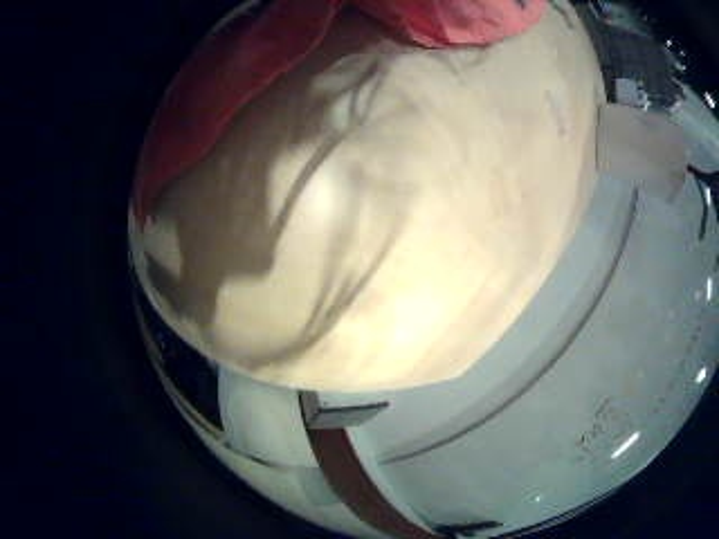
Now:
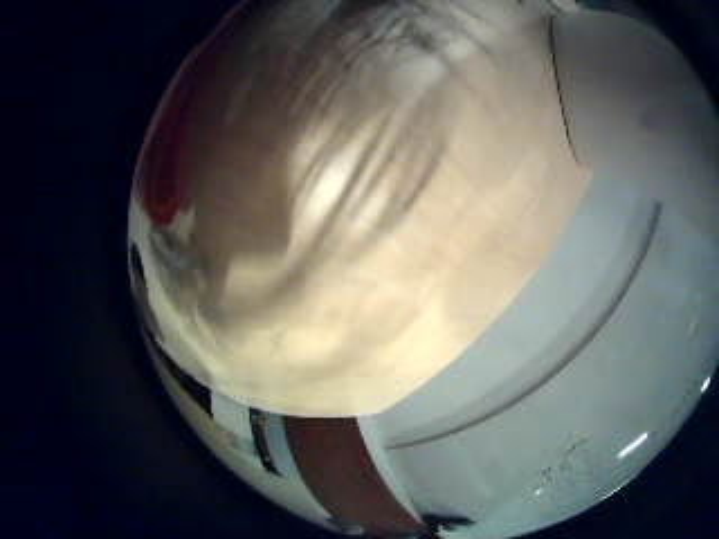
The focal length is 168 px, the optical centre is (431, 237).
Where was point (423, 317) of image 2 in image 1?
[568, 206]
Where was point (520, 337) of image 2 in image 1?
[535, 317]
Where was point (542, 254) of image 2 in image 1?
[584, 207]
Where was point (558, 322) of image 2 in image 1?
[565, 299]
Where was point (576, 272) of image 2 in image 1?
[574, 261]
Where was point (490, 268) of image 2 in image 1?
[579, 195]
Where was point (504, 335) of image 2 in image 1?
[521, 317]
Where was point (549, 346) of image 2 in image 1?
[561, 320]
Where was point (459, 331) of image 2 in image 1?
[564, 235]
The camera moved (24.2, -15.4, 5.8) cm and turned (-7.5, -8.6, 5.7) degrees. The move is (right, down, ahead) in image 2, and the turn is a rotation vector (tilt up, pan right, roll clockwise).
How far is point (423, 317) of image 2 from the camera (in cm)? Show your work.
Same point in image 1: (568, 206)
Lens distortion: too large to triangulate
Estimated depth ≈ 11.4 cm
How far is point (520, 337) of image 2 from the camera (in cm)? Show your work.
Same point in image 1: (535, 317)
Lens distortion: too large to triangulate
Estimated depth ≈ 51.6 cm
